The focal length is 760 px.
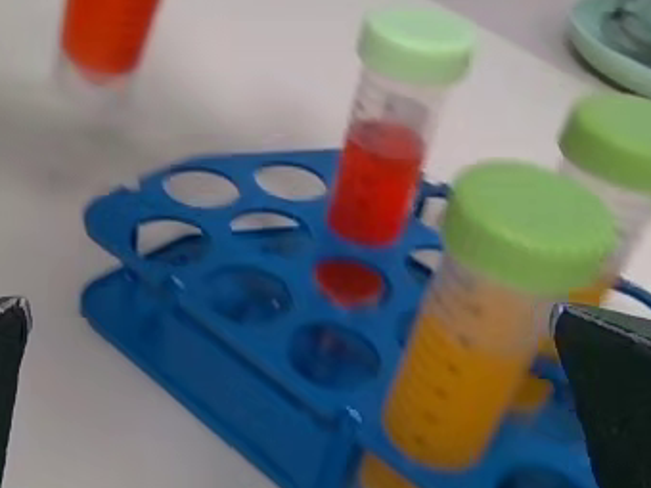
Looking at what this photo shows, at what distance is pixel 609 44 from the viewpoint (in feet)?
1.90

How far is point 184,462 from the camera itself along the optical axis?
0.775 ft

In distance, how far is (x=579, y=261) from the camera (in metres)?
0.16

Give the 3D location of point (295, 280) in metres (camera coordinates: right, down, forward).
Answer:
(-0.010, 0.012, 0.249)

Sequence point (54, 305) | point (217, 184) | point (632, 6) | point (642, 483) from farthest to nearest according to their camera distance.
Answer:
point (632, 6), point (217, 184), point (54, 305), point (642, 483)

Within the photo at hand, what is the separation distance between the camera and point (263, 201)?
281 mm

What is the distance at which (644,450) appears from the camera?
83 millimetres

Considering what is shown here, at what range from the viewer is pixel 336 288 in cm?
25.9

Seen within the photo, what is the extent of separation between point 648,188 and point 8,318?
17.1 cm

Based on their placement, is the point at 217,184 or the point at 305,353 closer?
the point at 305,353

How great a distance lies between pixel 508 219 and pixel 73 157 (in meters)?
0.25

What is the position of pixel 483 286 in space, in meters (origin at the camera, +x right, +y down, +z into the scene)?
(0.033, 0.009, 0.166)

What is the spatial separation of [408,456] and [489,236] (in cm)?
7.1

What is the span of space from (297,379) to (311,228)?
0.07m

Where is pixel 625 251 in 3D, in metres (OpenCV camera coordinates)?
(0.084, 0.003, 0.227)

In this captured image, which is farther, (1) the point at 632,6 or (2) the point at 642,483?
(1) the point at 632,6

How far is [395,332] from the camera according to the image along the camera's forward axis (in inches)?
9.53

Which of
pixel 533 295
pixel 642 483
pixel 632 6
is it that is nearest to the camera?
pixel 642 483

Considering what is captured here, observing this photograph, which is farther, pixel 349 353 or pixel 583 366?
pixel 349 353

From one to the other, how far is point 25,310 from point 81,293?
0.640 feet

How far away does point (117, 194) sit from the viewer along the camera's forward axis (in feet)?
0.87

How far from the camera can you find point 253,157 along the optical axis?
12.02 inches

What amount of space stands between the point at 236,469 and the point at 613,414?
0.17m
